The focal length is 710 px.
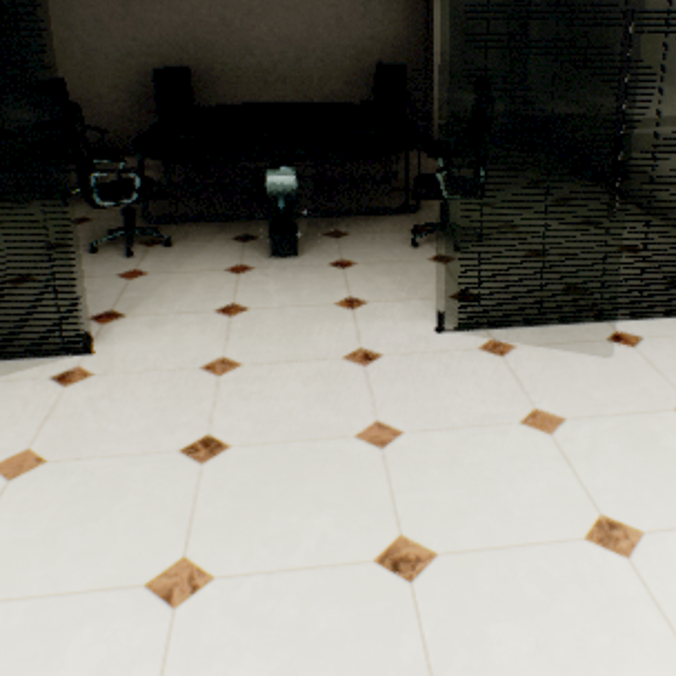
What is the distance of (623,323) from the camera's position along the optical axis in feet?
13.7

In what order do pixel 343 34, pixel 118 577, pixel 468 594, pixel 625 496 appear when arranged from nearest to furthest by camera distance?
1. pixel 468 594
2. pixel 118 577
3. pixel 625 496
4. pixel 343 34

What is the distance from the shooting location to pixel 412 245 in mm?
5571

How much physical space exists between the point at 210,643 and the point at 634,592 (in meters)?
1.33

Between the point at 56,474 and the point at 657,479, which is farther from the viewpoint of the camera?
the point at 56,474

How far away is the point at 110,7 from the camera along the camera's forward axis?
28.0 ft

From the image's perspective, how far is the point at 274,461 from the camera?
3.12m

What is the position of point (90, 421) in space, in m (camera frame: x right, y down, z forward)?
(-1.12, 0.34, 3.47)

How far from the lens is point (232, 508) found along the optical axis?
287 centimetres

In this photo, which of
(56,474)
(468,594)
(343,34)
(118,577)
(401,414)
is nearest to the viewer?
(468,594)

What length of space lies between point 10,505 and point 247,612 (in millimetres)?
1120

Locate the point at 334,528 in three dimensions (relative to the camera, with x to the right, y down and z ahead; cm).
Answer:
(0, 66, 274)

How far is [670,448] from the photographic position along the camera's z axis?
3.06 metres

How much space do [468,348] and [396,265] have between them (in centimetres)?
140

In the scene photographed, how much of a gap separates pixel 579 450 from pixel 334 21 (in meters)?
7.36

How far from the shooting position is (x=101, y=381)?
3.81m

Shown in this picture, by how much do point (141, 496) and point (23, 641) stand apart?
2.19ft

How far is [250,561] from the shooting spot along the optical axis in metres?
2.62

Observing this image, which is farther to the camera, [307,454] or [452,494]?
[307,454]

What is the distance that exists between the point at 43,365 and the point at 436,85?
6.54m

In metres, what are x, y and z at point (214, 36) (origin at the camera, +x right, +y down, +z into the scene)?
(-1.57, -3.88, 8.74)

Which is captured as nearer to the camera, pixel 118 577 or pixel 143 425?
pixel 118 577

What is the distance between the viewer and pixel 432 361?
12.6ft
